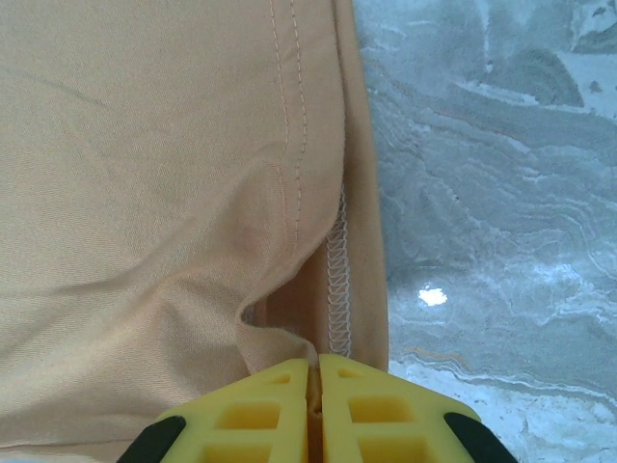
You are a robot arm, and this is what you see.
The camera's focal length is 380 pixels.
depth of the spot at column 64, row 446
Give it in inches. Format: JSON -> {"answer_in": 5.8}
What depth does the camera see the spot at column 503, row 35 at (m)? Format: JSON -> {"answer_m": 0.106}
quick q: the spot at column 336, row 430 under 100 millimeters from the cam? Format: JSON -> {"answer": true}
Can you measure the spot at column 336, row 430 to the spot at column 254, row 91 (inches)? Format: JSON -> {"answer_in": 3.8}
